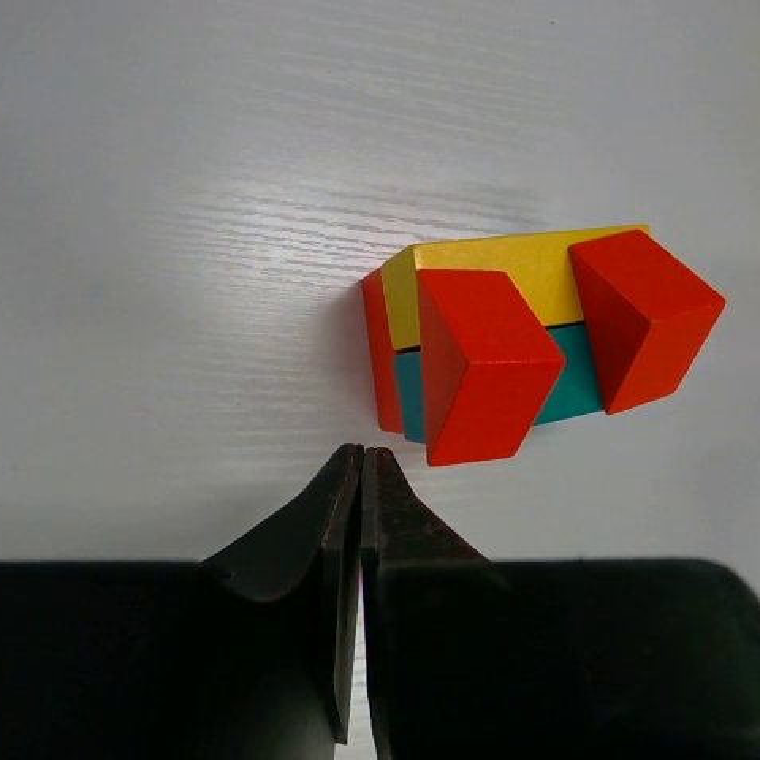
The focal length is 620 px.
Q: How long is the tower at (532, 349), measured along its longest visible side?
[1] 0.095 m
[2] 0.451 m
[3] 0.980 m
[4] 0.207 m
A: [1] 0.095 m
Q: Teleop here, how wide is the tower at (532, 349) so I can set the jaws?
[1] 0.010 m
[2] 0.017 m
[3] 0.050 m
[4] 0.029 m
A: [3] 0.050 m
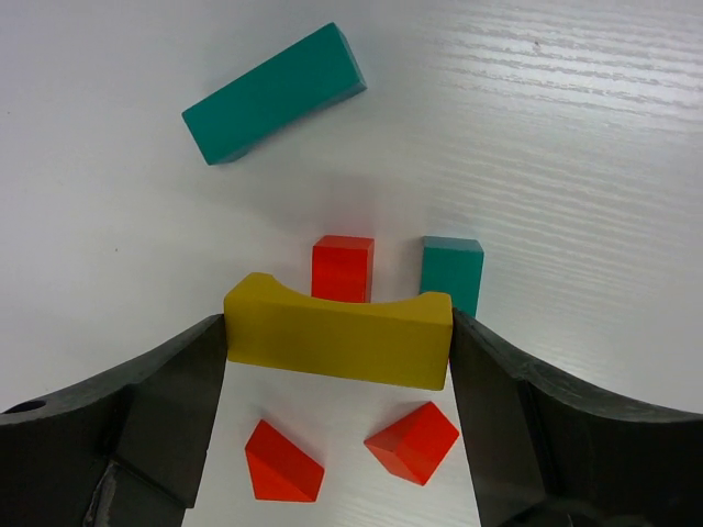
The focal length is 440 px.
Q: Teleop here, how wide is the teal bar at (275, 93) so I can set the jaws (m)?
A: 0.026 m
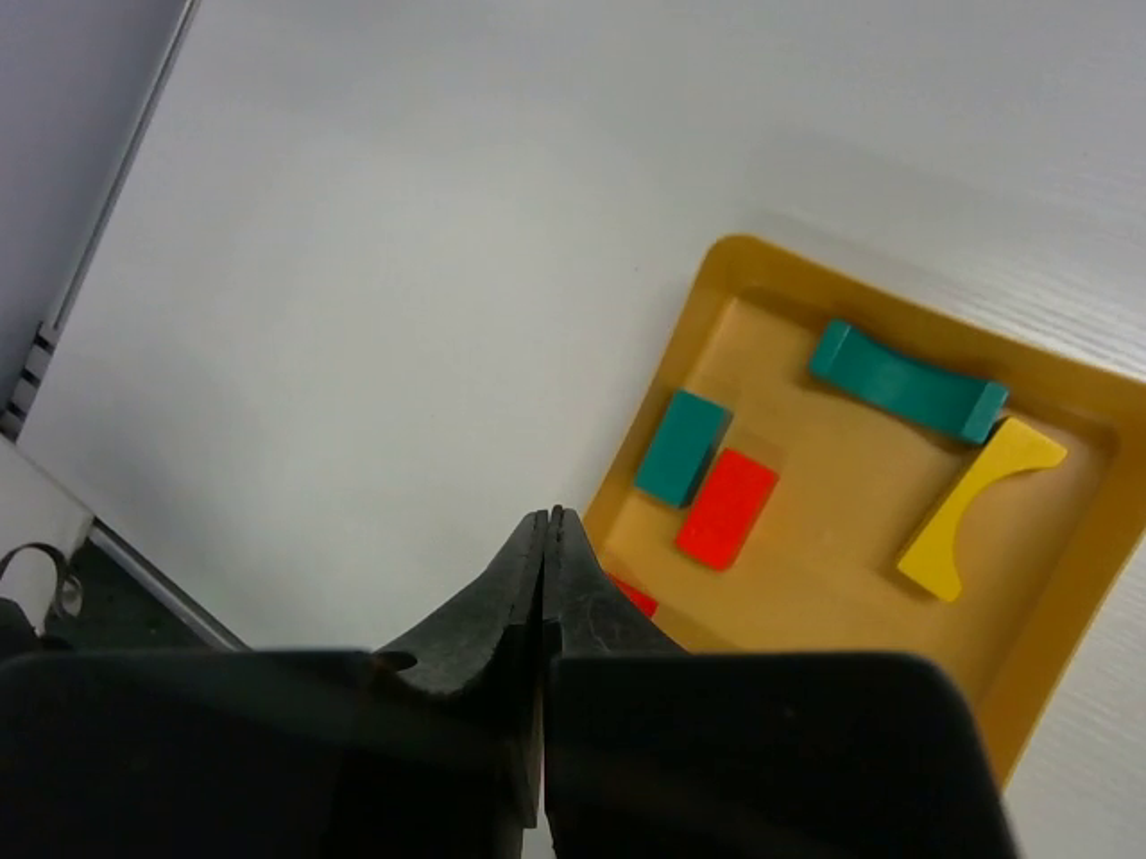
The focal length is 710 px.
Q: Teleop here, how wide is the teal cube at (683, 444) so I can set the jaws?
[1] 0.028 m
[2] 0.050 m
A: [1] 0.028 m
